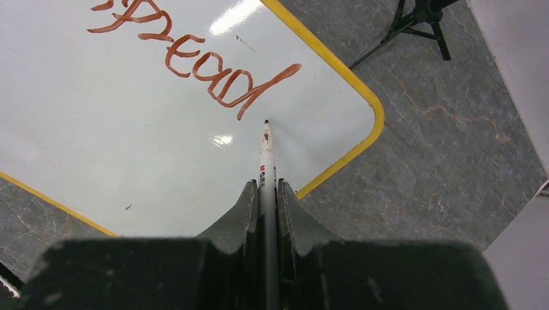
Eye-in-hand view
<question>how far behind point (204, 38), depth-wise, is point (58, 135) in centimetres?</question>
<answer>The extra depth of point (58, 135) over point (204, 38) is 6.2 centimetres.</answer>
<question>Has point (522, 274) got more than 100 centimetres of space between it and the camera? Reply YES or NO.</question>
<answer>NO.</answer>
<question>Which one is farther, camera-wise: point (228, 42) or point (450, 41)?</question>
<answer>Comparing point (228, 42) with point (450, 41), the object at greater depth is point (450, 41).</answer>
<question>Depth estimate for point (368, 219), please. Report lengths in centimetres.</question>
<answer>The distance from the camera to point (368, 219) comes out to 41.0 centimetres.</answer>
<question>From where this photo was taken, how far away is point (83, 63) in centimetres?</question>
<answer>From the look of it, point (83, 63) is 18.4 centimetres from the camera.</answer>
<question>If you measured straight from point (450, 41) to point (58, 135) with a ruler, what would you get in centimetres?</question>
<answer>The segment joining point (450, 41) and point (58, 135) has a length of 52.7 centimetres.</answer>
